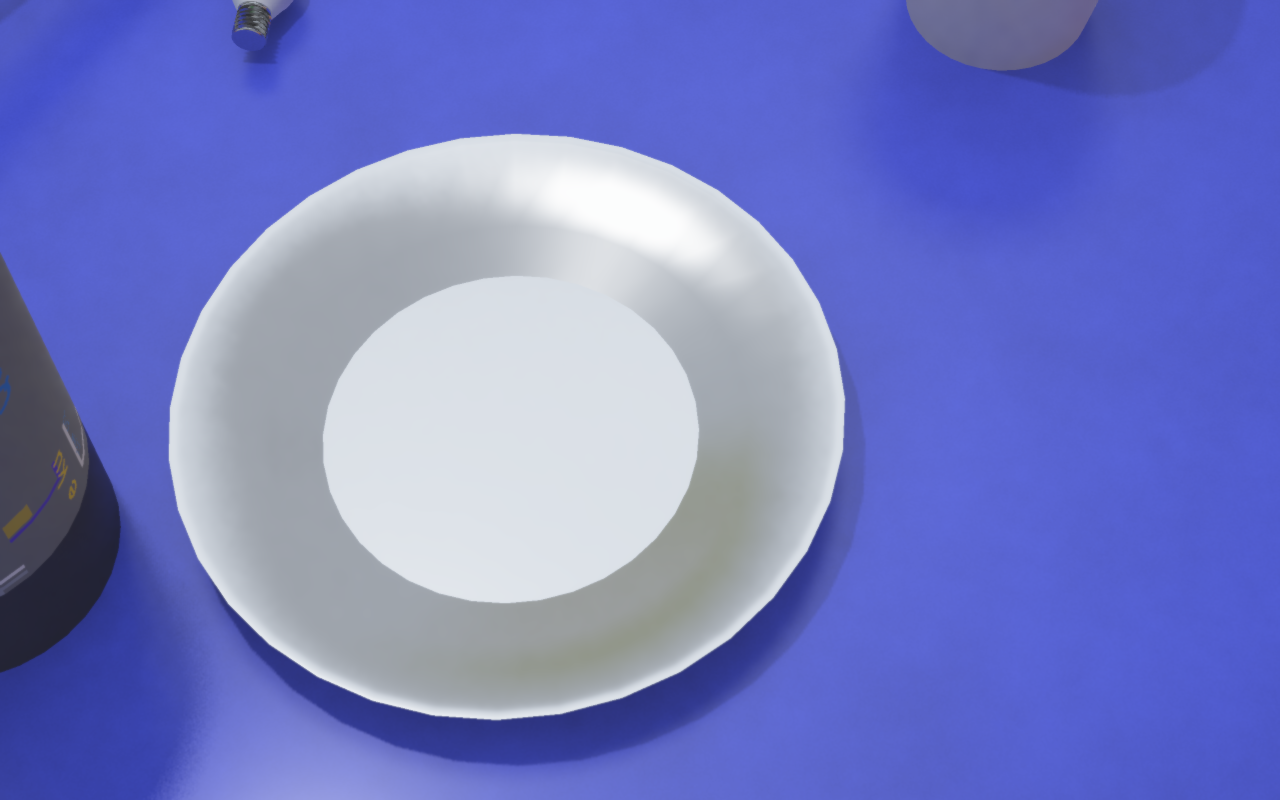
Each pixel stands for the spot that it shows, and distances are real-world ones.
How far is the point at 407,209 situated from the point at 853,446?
15.9cm

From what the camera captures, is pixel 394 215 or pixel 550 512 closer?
pixel 550 512

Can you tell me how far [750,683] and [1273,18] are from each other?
0.304 m

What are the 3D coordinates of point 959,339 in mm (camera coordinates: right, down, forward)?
(99, -19, 669)

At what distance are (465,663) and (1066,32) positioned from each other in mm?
293

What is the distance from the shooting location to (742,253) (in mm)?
665

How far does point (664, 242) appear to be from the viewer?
0.674 metres

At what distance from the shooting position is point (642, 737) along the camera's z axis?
0.604m

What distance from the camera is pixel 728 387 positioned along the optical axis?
652 millimetres

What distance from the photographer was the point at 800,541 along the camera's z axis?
2.005 ft

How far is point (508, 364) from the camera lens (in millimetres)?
663

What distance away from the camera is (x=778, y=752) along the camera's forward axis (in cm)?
60.1

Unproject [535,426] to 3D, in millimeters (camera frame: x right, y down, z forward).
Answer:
(-32, 8, 652)

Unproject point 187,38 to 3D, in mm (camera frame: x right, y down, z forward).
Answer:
(-155, -124, 737)

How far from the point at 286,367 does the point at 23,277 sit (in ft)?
0.324

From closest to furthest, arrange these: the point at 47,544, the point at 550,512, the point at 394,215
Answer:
the point at 47,544, the point at 550,512, the point at 394,215

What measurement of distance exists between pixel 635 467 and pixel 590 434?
18mm

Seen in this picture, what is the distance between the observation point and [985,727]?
0.604 metres

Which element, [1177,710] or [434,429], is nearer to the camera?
[1177,710]

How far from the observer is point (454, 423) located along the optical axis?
0.653 metres

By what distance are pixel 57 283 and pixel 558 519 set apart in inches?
7.26

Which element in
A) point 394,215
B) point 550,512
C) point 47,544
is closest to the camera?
point 47,544
